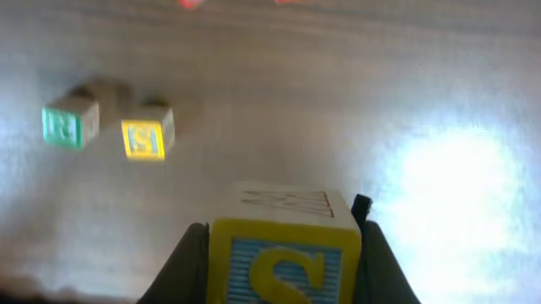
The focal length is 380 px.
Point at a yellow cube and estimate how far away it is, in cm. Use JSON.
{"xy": [285, 241], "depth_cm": 7.3}
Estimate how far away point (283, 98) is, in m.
0.301
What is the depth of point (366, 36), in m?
0.278
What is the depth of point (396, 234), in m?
0.348
